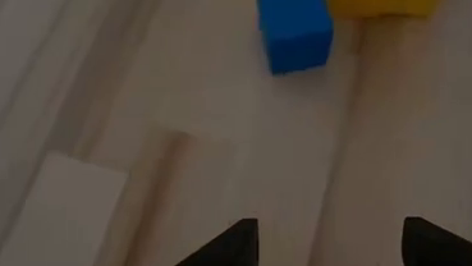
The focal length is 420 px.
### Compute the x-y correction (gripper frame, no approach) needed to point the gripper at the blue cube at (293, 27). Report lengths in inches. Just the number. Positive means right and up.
(-0.5, 2.0)

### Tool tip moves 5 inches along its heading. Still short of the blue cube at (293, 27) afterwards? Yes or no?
No

